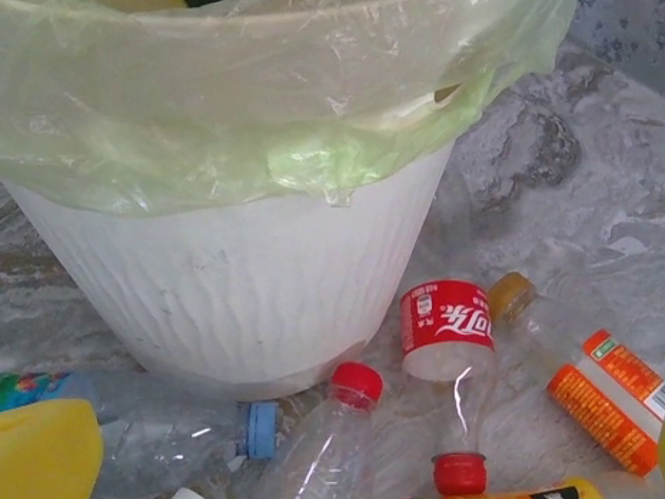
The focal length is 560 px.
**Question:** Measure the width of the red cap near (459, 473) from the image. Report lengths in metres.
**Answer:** Close to 0.030 meters.

